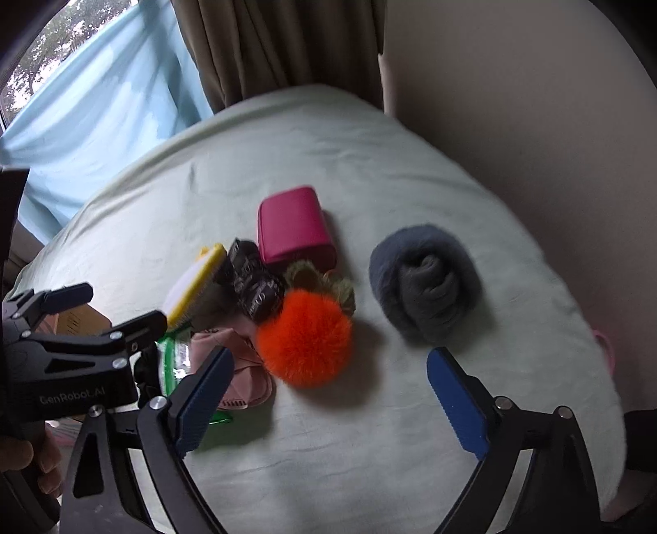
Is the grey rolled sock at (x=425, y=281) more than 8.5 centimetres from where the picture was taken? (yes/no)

Yes.

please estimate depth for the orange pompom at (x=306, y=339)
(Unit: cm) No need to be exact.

16 centimetres.

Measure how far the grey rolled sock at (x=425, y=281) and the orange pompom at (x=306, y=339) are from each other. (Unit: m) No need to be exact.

0.08 metres.

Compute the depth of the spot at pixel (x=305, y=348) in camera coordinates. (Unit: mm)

155 millimetres.

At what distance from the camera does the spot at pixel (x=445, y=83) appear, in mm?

369 millimetres.

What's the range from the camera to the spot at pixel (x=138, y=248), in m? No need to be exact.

0.31 metres.

